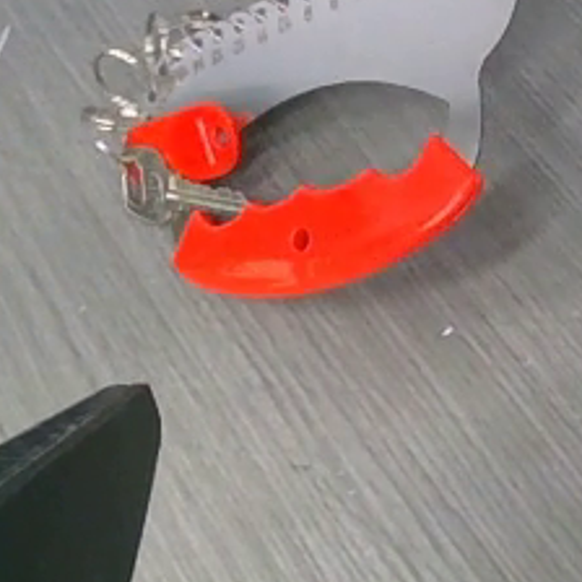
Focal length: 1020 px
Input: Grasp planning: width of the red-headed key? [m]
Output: 0.027 m
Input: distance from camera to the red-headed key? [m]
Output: 0.309 m
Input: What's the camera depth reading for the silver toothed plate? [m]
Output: 0.309 m
